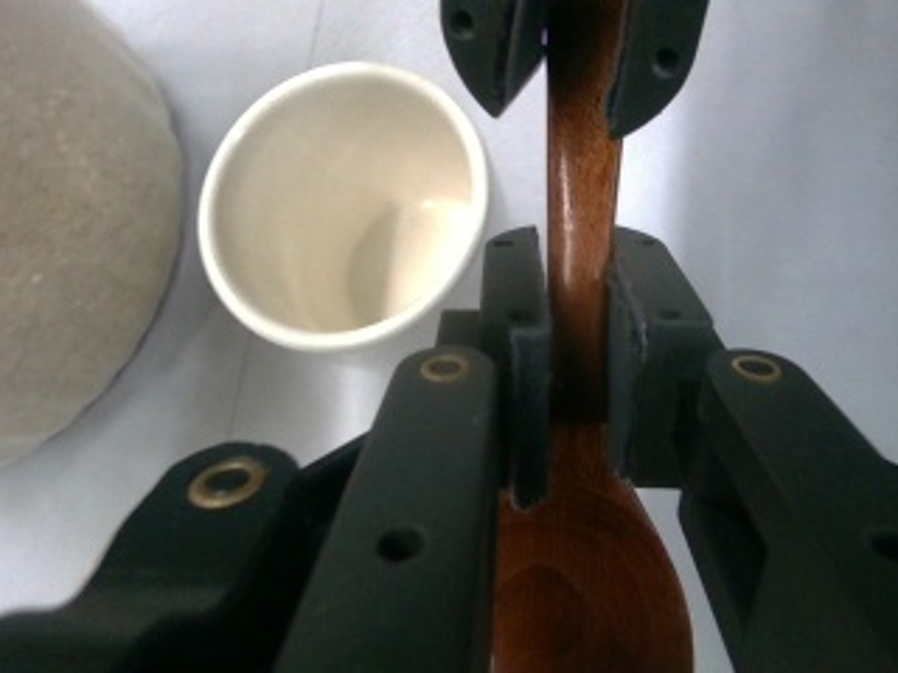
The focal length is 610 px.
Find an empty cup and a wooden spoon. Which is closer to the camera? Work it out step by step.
Empty cup: at (343, 203), depth ≈ 16.8 cm
Wooden spoon: at (582, 239), depth ≈ 8.7 cm
Comparison: 8.7 < 16.8
Closer to the camera: wooden spoon
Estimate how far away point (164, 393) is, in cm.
20.0
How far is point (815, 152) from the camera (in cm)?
18.3
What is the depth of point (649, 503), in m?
0.171
